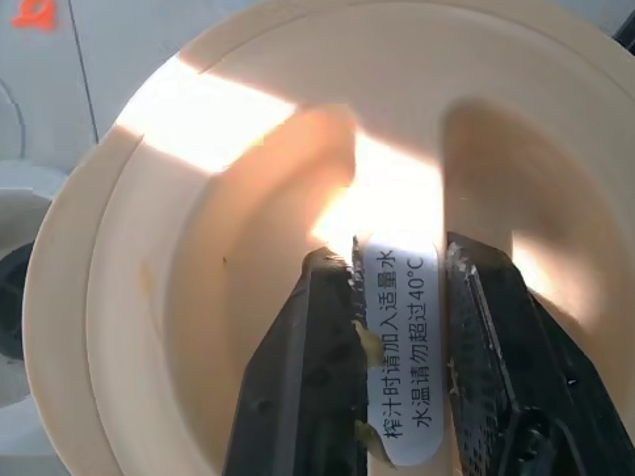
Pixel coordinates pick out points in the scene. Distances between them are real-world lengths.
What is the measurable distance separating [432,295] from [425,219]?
14mm

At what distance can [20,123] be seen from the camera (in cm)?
37.8

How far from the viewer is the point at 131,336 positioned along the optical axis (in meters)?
0.094

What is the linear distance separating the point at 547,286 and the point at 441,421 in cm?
3.9

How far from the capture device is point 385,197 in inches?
3.64

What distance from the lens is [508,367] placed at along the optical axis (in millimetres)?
65

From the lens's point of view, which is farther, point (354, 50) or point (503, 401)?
point (354, 50)

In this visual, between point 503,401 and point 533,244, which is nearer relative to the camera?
point 503,401

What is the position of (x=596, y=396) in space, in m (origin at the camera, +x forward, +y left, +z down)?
(0.060, -0.033, 0.019)

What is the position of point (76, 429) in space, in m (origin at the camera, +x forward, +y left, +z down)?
(0.100, 0.045, 0.035)

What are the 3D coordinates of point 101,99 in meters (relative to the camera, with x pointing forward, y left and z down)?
(0.374, 0.155, -0.100)

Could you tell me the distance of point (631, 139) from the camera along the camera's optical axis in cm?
9.3

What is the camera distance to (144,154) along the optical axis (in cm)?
9.9

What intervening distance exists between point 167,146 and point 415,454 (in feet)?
0.233

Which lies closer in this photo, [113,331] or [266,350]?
[266,350]

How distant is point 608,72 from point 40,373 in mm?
123

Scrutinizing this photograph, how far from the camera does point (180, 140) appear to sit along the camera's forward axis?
9.8 cm

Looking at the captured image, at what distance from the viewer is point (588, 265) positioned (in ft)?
0.320

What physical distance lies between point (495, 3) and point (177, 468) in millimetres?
109

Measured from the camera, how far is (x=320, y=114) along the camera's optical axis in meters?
0.101

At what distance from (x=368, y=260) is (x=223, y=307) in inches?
1.57
